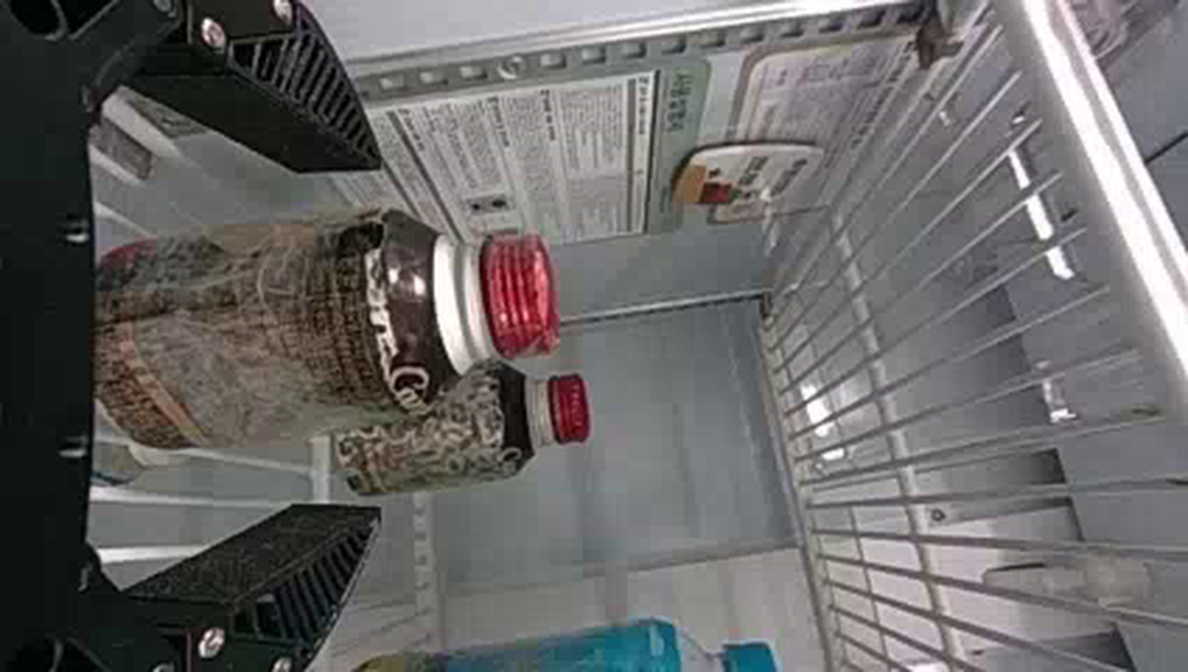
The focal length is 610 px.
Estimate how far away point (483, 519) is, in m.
0.459
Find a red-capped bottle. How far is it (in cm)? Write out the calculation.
Pixel: (505, 413)
Edges: (353, 487), (582, 382)
Apparent span = √((582 - 353)² + (487 - 382)²) = 252 px
Real span ≈ 12.9 cm
Depth = focal length × real span / apparent span = 610 × 12.9 / 252 = 31.2 cm
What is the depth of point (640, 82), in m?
0.230
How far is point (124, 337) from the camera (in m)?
0.160
